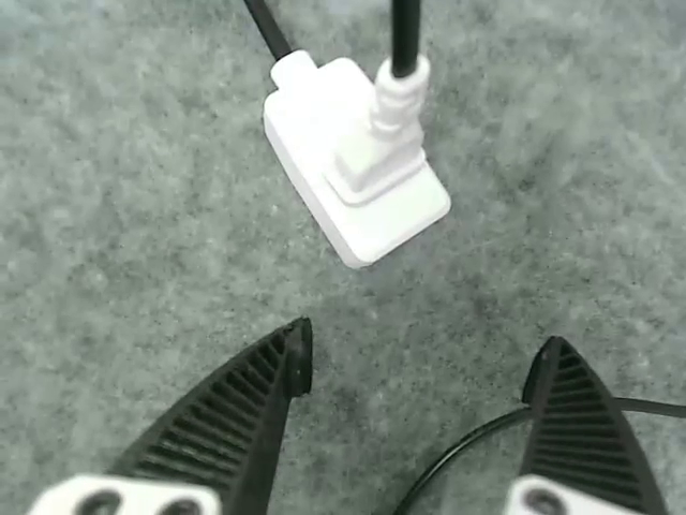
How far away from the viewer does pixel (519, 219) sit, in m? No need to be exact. The depth is 0.15 m.
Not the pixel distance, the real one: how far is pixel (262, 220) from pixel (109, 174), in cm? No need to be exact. It comes to 4 cm.
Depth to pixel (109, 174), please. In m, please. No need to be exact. Estimated at 0.13 m.
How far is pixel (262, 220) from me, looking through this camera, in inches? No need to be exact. Looks like 5 in.
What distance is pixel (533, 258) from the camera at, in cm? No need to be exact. That's 15 cm.
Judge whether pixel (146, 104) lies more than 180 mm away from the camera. no
